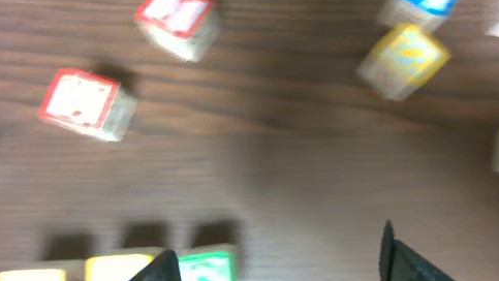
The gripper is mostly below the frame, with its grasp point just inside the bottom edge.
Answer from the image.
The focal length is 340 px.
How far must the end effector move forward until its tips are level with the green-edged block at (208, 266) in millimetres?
I'd say 62 millimeters.
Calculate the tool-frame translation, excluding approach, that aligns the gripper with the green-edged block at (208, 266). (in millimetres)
You'd move 35 millimeters to the left and 53 millimeters down.
